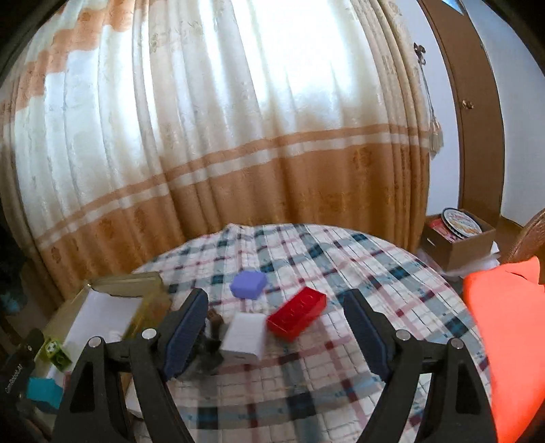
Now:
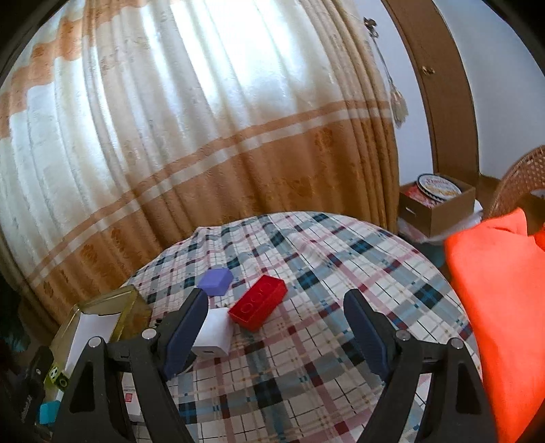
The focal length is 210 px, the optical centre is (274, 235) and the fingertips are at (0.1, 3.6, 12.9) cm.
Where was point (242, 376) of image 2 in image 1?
[275, 386]
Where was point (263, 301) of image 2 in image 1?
[304, 313]
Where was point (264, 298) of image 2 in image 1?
[305, 310]
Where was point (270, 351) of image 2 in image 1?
[305, 364]
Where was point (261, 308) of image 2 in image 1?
[302, 319]
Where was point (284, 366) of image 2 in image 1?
[320, 380]
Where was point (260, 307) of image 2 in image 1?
[302, 318]
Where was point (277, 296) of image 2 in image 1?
[318, 310]
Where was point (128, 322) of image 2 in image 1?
[149, 310]
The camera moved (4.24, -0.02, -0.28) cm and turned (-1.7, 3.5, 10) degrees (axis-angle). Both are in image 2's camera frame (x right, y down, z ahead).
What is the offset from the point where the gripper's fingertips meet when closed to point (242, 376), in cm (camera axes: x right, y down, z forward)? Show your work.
In image 1: (275, 386)
Lens distortion: too large to triangulate
Depth by eye ≈ 15.6 cm
Right of the camera ≈ -2.9 cm
Down from the camera ≈ 12.7 cm
Offset = (right, down, depth) − fingertips = (-2.9, 12.7, 15.6) − (0.1, 3.6, 12.9) = (-3.0, 9.1, 2.7) cm
Between the fingers? no
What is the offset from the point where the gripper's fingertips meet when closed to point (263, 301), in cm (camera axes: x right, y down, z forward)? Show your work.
In image 1: (304, 313)
Lens distortion: too large to triangulate
Depth by eye ≈ 20.6 cm
Right of the camera ≈ -1.2 cm
Down from the camera ≈ 6.8 cm
Offset = (right, down, depth) − fingertips = (-1.2, 6.8, 20.6) − (0.1, 3.6, 12.9) = (-1.3, 3.2, 7.7) cm
Between the fingers? no
